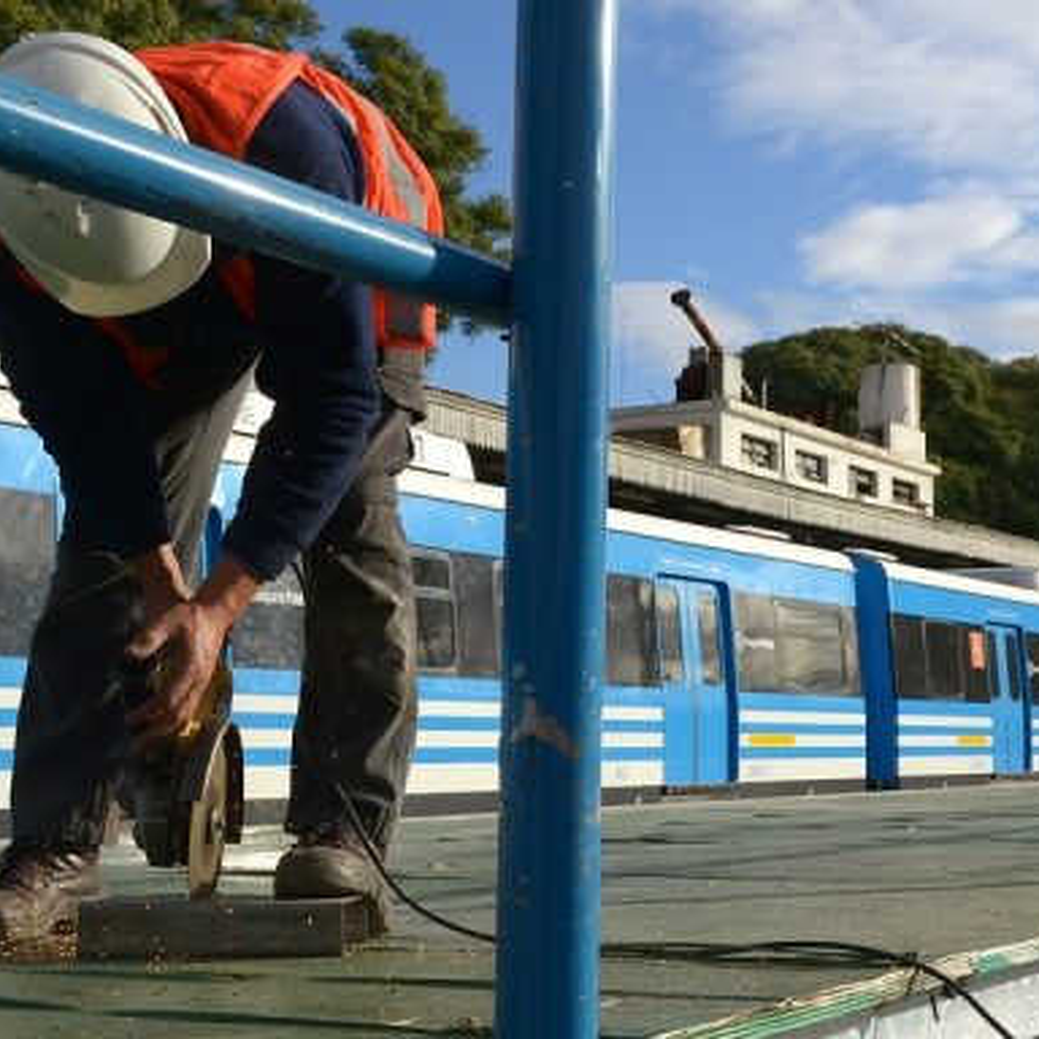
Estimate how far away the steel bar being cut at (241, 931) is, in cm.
250.0
